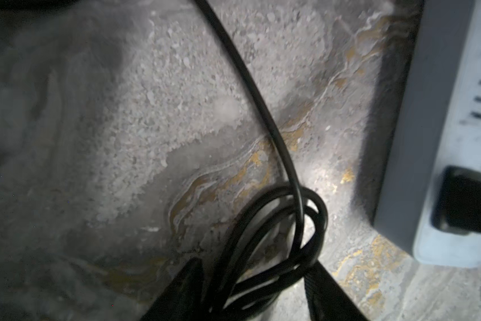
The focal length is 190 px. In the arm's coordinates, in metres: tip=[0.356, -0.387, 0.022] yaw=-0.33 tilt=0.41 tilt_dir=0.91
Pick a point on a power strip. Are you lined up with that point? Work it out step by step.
Power strip: at (466, 110)
Where the gripper would land: (253, 261)
Error right in the picture ≈ 0.088 m
Error up in the picture ≈ 0.070 m
Picture right, in the arm's axes = (cos(yaw), sin(yaw)) = (cos(-0.33), sin(-0.33)) = (0.946, -0.324)
Picture up, in the arm's axes = (-sin(yaw), cos(yaw)) = (0.324, 0.946)
Move = error right * picture right + error up * picture up = 0.088 * (0.946, -0.324) + 0.070 * (0.324, 0.946) = (0.106, 0.038) m
Goal = tip + move = (0.356, -0.387) + (0.106, 0.038) = (0.462, -0.349) m
Length of the move = sqrt(0.106^2 + 0.038^2) = 0.113 m
Lined up (within 0.02 m)? 0.113 >= 0.02, so no
